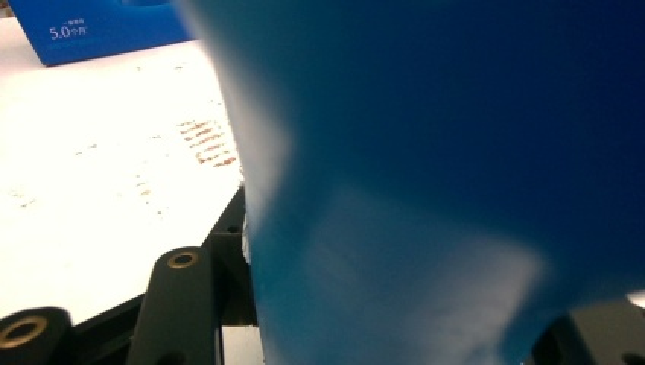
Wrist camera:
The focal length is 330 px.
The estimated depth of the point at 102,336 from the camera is 6.9cm.
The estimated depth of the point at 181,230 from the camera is 18.8cm.
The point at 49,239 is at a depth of 18.1cm.
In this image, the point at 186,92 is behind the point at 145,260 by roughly 14.1cm.
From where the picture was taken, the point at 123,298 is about 15.6cm away.
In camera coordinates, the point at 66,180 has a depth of 21.8cm.
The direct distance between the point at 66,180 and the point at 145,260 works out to 10.0cm.
